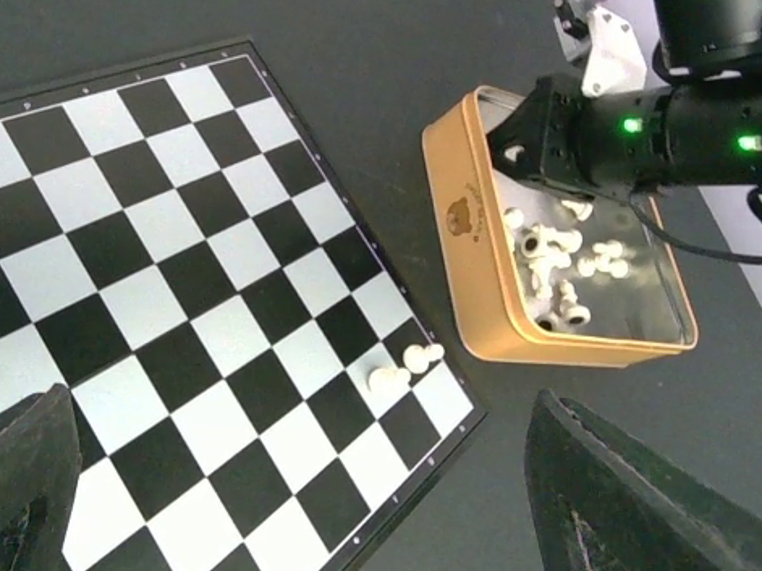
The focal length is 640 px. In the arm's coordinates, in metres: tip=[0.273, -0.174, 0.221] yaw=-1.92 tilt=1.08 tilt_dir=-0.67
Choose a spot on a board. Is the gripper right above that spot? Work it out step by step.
Board: pixel (138, 238)
Where the gripper would land: (52, 524)
Error right in the image ≈ 0.015 m
Error up in the image ≈ 0.128 m
Image right, in the arm's axes = (cos(yaw), sin(yaw)) = (cos(-1.92), sin(-1.92)) = (-0.342, -0.940)
Image up, in the arm's axes = (-sin(yaw), cos(yaw)) = (0.940, -0.342)
Move = error right * image right + error up * image up = 0.015 * (-0.342, -0.940) + 0.128 * (0.940, -0.342) = (0.115, -0.058) m
Goal = tip + move = (0.273, -0.174) + (0.115, -0.058) = (0.388, -0.232) m
Distance to move = sqrt(0.115^2 + (-0.058)^2) = 0.129 m
Lined up (within 0.02 m)? 0.129 >= 0.02, so no
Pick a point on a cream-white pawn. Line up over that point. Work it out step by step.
Cream-white pawn: pixel (389, 377)
Where the gripper would land: (52, 524)
Error right in the image ≈ 0.159 m
Error up in the image ≈ 0.079 m
Image right, in the arm's axes = (cos(yaw), sin(yaw)) = (cos(-1.92), sin(-1.92)) = (-0.342, -0.940)
Image up, in the arm's axes = (-sin(yaw), cos(yaw)) = (0.940, -0.342)
Move = error right * image right + error up * image up = 0.159 * (-0.342, -0.940) + 0.079 * (0.940, -0.342) = (0.020, -0.176) m
Goal = tip + move = (0.273, -0.174) + (0.020, -0.176) = (0.293, -0.350) m
Distance to move = sqrt(0.020^2 + (-0.176)^2) = 0.177 m
Lined up already (within 0.02 m)? 0.177 >= 0.02, so no
